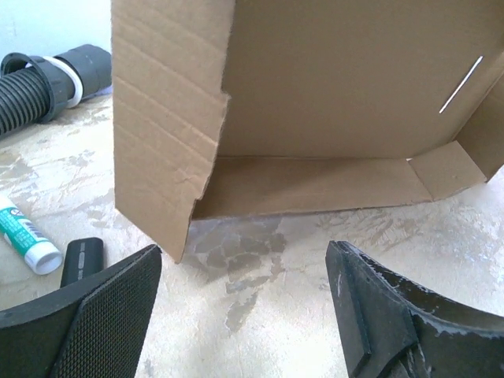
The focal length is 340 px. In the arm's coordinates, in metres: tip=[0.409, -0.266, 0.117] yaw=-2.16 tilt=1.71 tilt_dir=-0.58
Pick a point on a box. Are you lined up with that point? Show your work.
Box: pixel (302, 106)
Going straight down, the gripper lands at: (236, 352)
Gap right in the picture: about 0.035 m
Gap up in the picture: about 0.141 m
Picture right, in the arm's axes = (cos(yaw), sin(yaw)) = (cos(-2.16), sin(-2.16)) = (-0.556, -0.831)
Picture up, in the arm's axes = (-sin(yaw), cos(yaw)) = (0.831, -0.556)
Move = gap right * picture right + gap up * picture up = 0.035 * (-0.556, -0.831) + 0.141 * (0.831, -0.556) = (0.098, -0.107) m
Goal = tip + move = (0.409, -0.266) + (0.098, -0.107) = (0.507, -0.373) m
Length of the move = sqrt(0.098^2 + (-0.107)^2) = 0.145 m
Lined up (within 0.02 m)? 0.145 >= 0.02, so no
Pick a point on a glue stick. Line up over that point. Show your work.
Glue stick: pixel (32, 246)
Going straight down, the gripper lands at: (236, 352)
Gap right in the picture: about -0.145 m
Gap up in the picture: about 0.055 m
Picture right, in the arm's axes = (cos(yaw), sin(yaw)) = (cos(-2.16), sin(-2.16)) = (-0.556, -0.831)
Picture up, in the arm's axes = (-sin(yaw), cos(yaw)) = (0.831, -0.556)
Move = gap right * picture right + gap up * picture up = -0.145 * (-0.556, -0.831) + 0.055 * (0.831, -0.556) = (0.126, 0.090) m
Goal = tip + move = (0.409, -0.266) + (0.126, 0.090) = (0.535, -0.176) m
Length of the move = sqrt(0.126^2 + 0.090^2) = 0.155 m
Lined up already (within 0.02 m)? 0.155 >= 0.02, so no
